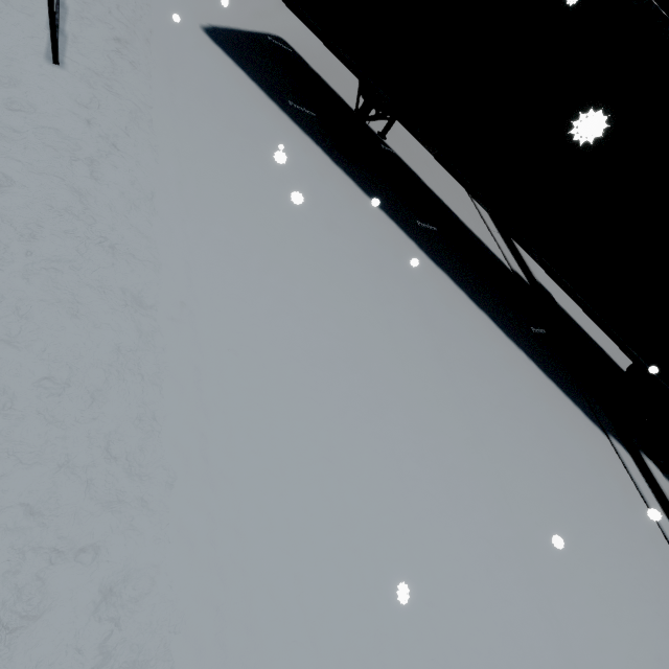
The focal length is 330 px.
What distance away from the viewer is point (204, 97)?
541 centimetres

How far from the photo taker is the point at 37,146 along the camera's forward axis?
3336 mm

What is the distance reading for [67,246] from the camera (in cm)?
303

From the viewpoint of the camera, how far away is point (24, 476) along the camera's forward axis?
218 cm

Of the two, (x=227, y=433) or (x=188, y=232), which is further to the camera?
(x=188, y=232)

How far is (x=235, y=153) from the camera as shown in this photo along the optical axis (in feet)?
16.9

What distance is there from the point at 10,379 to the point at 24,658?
166cm

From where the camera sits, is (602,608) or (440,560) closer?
(440,560)

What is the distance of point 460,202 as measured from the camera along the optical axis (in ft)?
30.6

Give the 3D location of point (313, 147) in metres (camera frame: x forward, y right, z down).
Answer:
(6.47, -0.41, -3.61)

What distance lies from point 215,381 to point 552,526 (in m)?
5.12

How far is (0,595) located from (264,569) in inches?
64.1

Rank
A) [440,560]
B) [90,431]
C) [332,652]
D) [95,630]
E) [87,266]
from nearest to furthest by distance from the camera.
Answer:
[95,630]
[90,431]
[332,652]
[87,266]
[440,560]

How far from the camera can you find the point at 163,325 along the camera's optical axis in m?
3.27

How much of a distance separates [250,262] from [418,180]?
6109 millimetres

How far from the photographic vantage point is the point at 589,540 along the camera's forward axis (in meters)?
5.09

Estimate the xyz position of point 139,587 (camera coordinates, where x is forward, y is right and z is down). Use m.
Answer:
(2.25, -1.31, 1.70)

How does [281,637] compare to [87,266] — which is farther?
[87,266]

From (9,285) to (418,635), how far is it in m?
4.65

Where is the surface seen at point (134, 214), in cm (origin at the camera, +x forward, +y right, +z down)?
(361, -216, -129)

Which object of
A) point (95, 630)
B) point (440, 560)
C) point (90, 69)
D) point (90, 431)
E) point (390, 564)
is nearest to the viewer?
point (95, 630)

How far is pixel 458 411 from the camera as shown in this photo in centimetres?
494

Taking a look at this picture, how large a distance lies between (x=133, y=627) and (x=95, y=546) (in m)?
0.56
